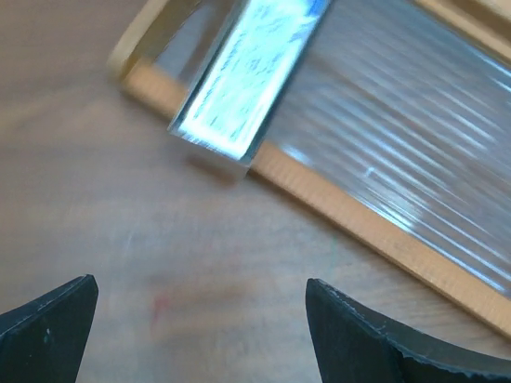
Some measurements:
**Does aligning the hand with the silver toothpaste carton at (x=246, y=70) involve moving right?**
yep

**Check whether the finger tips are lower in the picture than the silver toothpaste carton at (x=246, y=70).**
yep

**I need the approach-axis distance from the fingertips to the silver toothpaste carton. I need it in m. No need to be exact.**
0.11 meters

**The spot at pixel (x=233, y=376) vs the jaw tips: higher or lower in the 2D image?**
lower

